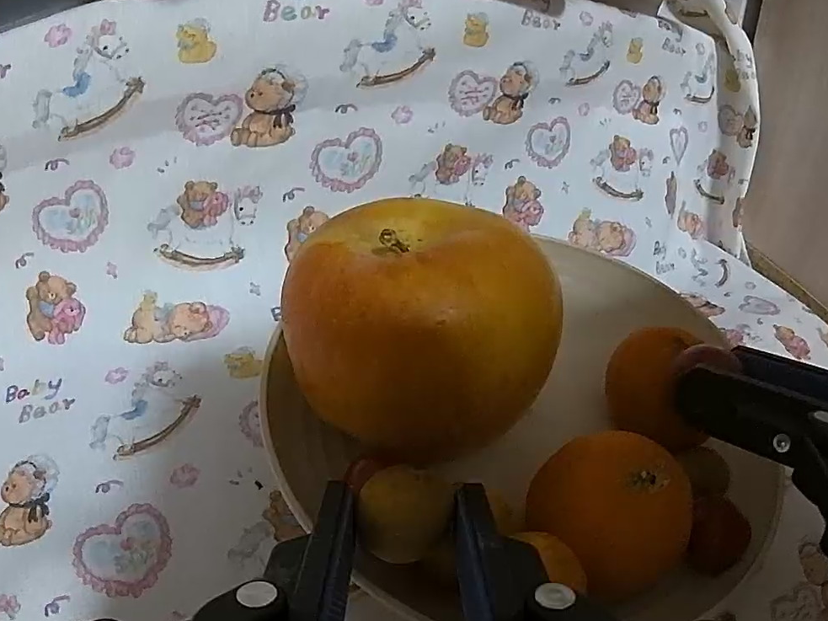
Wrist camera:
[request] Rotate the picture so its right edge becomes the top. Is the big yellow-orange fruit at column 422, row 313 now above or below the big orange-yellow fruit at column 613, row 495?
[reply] Below.
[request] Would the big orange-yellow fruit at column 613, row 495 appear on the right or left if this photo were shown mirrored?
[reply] Left.
